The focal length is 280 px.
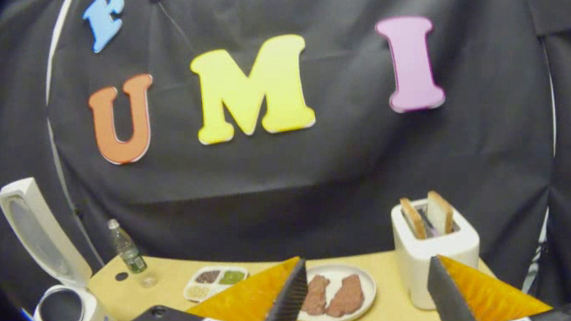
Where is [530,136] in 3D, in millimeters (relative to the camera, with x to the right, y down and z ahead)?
(737, -85, 587)

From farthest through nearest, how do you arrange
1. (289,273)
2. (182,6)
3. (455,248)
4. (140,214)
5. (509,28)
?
(140,214), (182,6), (509,28), (455,248), (289,273)

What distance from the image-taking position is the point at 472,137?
2.143 feet

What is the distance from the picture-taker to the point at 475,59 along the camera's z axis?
2.028 ft

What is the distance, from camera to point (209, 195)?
2.724ft

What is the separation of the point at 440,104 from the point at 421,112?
0.212 ft

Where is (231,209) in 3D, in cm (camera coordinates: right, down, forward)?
(-17.4, 16.9, 82.6)

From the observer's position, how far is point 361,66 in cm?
70.1

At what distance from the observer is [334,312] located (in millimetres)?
440

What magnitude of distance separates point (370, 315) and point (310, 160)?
484 millimetres

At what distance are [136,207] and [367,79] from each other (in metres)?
0.906

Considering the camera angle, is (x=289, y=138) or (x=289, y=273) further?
(x=289, y=138)

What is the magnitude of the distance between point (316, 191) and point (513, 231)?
0.686 metres

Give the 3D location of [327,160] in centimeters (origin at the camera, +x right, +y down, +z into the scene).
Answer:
(11.5, 0.1, 74.9)

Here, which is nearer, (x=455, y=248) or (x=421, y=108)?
(x=455, y=248)

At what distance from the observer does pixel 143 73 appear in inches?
31.65

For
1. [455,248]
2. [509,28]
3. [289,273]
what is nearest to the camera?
[289,273]

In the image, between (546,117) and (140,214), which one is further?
(140,214)

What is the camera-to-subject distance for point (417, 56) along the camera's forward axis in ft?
2.161

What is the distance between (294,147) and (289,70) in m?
0.252

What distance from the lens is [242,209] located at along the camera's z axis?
819 mm

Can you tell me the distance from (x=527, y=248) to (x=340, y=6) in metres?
1.143

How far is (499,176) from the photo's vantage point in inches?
25.07
